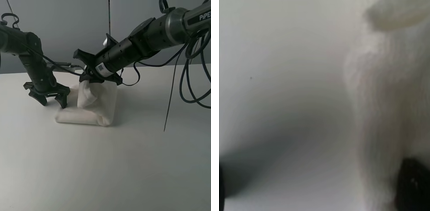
Looking at the gripper, is the towel at (387, 112) off to its left or its right?

right

How much up-down offset separates the towel at (387, 112) from the TCP's approach line in the tool frame? Give it in inches. Roughly is fine.

up by 1 in

